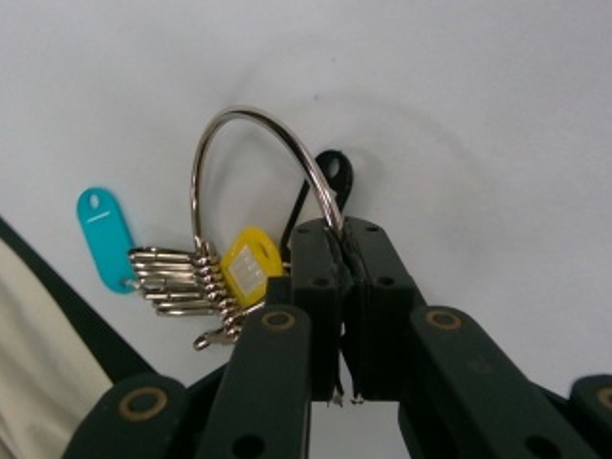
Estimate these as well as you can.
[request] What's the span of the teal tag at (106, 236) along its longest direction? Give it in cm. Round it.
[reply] ~5 centimeters.
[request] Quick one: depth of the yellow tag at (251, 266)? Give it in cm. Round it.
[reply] ~16 centimeters.
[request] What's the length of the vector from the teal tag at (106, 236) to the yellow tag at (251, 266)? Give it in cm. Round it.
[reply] ~7 centimeters.
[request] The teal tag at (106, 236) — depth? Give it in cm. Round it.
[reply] ~18 centimeters.
